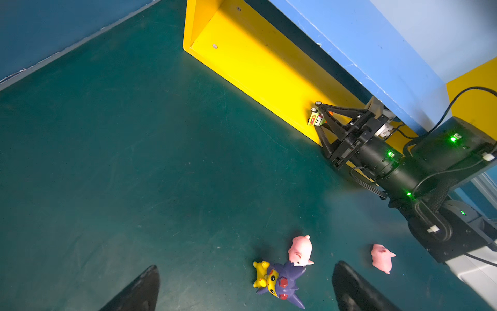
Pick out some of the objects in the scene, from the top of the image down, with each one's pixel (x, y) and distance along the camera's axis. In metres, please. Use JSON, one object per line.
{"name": "yellow and blue shelf", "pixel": [230, 37], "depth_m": 0.319}
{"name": "pink pig toy", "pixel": [299, 253], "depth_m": 0.259}
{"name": "pink pig toy", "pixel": [381, 256], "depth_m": 0.329}
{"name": "purple and yellow figurine", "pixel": [281, 279], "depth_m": 0.207}

